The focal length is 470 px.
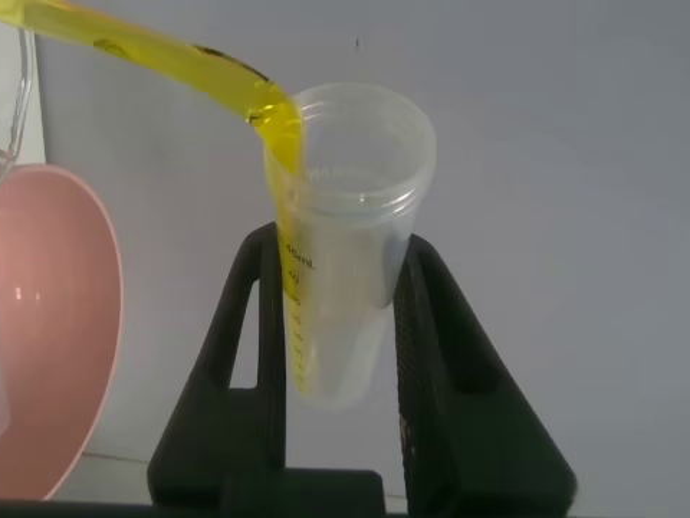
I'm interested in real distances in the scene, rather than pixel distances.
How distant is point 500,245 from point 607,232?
0.210 feet

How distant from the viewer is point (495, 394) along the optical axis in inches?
3.20

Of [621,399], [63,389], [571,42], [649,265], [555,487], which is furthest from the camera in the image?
[621,399]

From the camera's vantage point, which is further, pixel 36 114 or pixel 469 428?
pixel 36 114

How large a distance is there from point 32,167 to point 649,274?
1.144 ft

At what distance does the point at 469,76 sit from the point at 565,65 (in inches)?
2.06

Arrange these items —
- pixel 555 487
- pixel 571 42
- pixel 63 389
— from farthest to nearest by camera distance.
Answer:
pixel 571 42
pixel 63 389
pixel 555 487

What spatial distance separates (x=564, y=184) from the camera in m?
0.295

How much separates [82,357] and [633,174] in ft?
1.102

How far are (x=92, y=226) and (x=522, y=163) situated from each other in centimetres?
24.8

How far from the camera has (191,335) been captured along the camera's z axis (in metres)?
0.327

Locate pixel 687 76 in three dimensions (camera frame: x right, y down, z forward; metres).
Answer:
(0.188, -0.100, 0.277)

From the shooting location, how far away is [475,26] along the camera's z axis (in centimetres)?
26.6

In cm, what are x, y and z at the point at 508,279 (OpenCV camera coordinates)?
(10.5, 1.4, 31.5)

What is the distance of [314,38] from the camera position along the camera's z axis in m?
0.266

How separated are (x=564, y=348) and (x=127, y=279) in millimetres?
305

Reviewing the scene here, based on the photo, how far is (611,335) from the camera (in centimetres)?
33.1

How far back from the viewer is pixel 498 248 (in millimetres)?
308

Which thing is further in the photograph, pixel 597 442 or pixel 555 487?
pixel 597 442

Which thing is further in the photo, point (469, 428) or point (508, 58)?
point (508, 58)

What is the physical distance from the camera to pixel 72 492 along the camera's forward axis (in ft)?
1.192

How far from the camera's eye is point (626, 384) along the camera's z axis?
1.130 feet

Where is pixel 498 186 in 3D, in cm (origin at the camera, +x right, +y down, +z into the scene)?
(9.2, -4.4, 29.5)
